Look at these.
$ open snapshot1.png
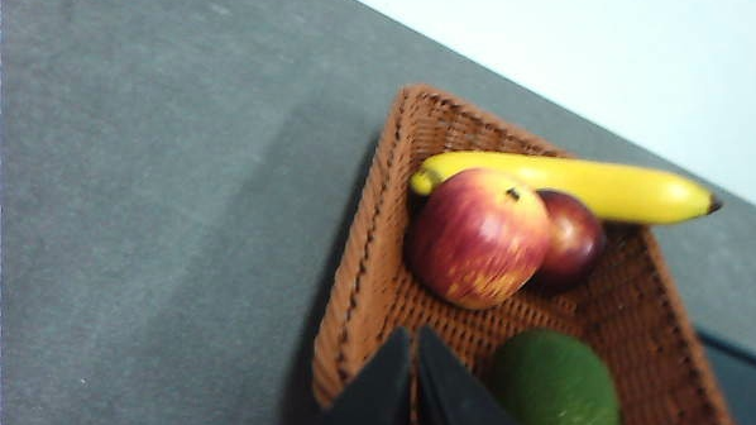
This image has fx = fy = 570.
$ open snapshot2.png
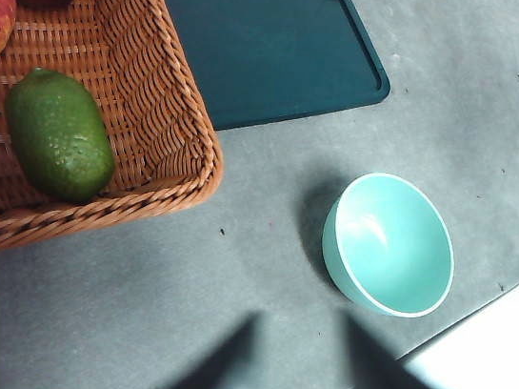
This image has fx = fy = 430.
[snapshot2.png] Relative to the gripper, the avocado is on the left.
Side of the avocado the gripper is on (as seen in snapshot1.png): left
